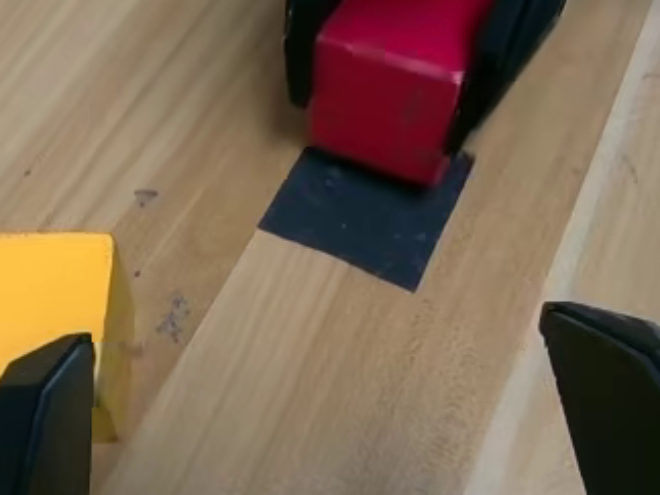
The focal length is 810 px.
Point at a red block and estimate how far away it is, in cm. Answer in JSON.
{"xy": [396, 45], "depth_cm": 20.9}
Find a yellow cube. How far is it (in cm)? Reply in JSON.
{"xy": [21, 290], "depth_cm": 18.3}
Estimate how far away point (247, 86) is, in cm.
26.5
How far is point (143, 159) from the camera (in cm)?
25.0
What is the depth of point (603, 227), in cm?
23.7
